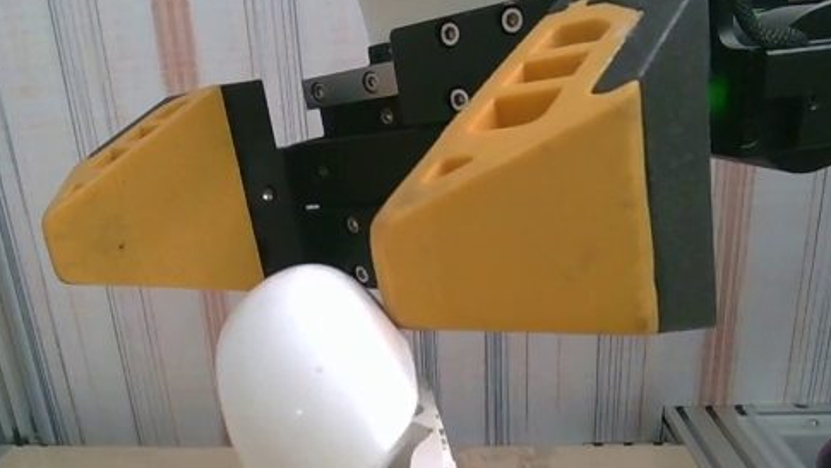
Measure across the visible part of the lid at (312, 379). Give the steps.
Physical size ≈ 2.2 cm
Edge pixels: (229, 435), (393, 325)
Apparent size = √((393 - 229)² + (435 - 325)²) = 197 px
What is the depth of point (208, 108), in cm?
17.1
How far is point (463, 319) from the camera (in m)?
0.087
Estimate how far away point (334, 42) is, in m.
0.628
